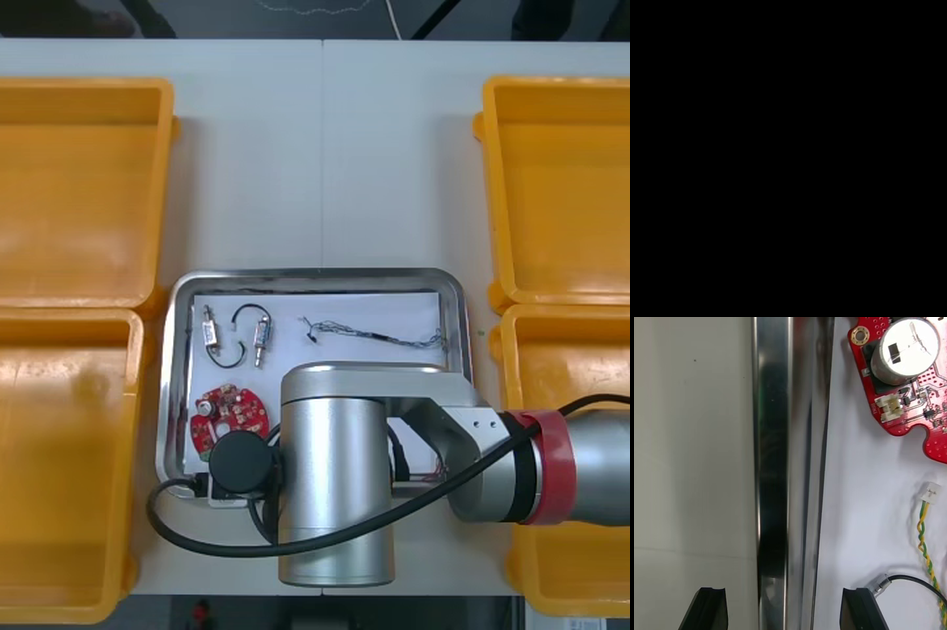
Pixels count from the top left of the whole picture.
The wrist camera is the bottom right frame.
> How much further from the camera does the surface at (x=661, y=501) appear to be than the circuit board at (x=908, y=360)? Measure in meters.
About 0.051 m.
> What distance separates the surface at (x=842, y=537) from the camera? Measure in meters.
0.118 m or so.
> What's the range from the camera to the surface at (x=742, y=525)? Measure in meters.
0.122 m from the camera.
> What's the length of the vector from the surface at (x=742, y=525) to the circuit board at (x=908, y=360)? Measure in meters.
0.094 m
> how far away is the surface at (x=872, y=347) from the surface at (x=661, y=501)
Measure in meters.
0.110 m or so.
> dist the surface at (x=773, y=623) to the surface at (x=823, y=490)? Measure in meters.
It comes to 0.054 m.
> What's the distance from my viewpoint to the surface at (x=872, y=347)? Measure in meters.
The camera is 0.085 m from the surface at (x=872, y=347).
